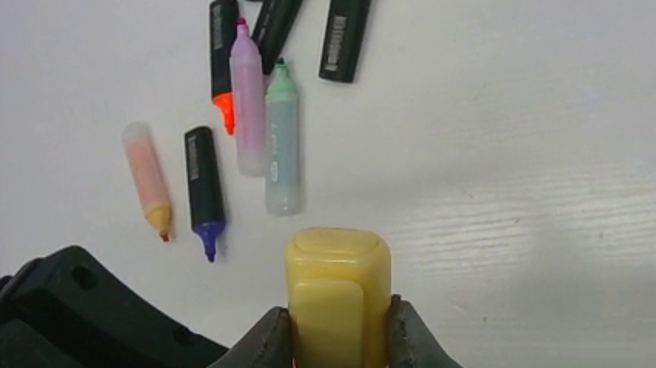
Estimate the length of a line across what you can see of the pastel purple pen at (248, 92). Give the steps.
Real span ≈ 10.1 cm
Endpoints: (243, 20), (254, 175)
Apparent span = √((254 − 243)² + (175 − 20)²) = 155 px
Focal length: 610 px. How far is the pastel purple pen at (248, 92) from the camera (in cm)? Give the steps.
Depth = focal length × real span ÷ apparent span = 610 × 10.1 ÷ 155 = 39.7 cm
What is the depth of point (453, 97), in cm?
33.6
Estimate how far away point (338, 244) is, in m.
0.135
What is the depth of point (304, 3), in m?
0.399
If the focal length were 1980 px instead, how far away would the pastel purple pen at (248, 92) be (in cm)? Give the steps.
Depth = focal length × real span ÷ apparent span = 1980 × 10.1 ÷ 155 = 129.0 cm
